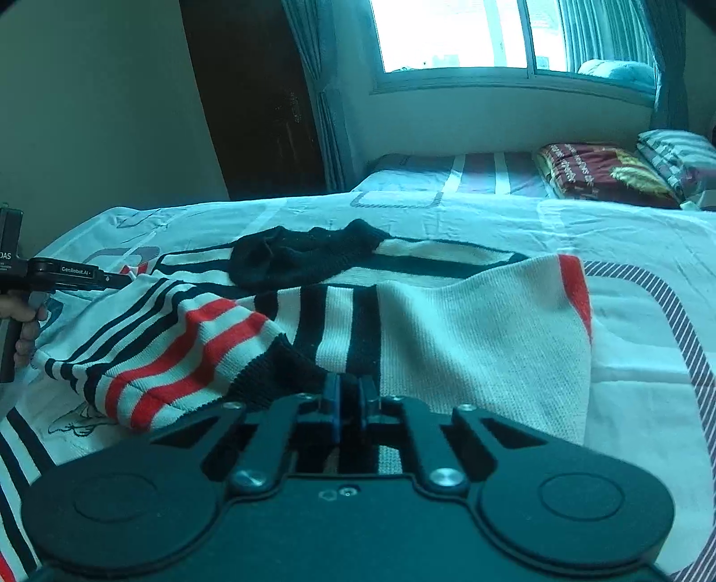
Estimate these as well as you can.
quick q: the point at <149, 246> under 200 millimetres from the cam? no
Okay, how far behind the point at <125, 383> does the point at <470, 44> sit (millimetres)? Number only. 1129
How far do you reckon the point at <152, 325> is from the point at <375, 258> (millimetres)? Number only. 192
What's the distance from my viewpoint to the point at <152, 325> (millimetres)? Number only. 234
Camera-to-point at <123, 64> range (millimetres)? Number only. 1282
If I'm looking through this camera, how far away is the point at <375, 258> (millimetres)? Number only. 278
